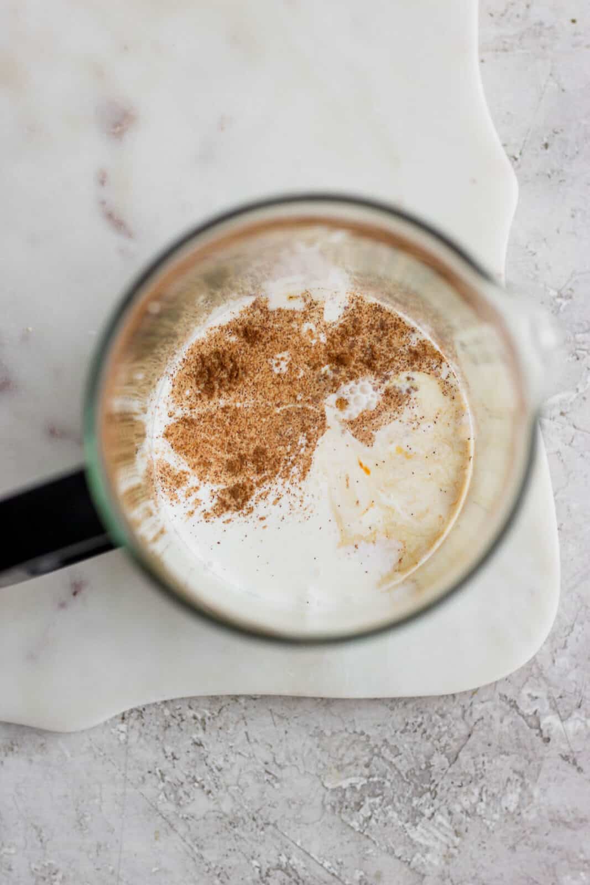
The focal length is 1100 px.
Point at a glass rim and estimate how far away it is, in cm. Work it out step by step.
Pixel: (110, 496)
Endpoints: (238, 206), (295, 645)
Span in the image = sqrt((295 - 238)**2 + (645 - 206)**2) = 443 px
True span ~ 9.0 cm
Distance = focal length * true span / span in the image = 1100 * 9.0 / 443 = 22.3 cm
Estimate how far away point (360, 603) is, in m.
0.257
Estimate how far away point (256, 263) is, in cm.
25.1
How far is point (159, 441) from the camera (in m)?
0.262
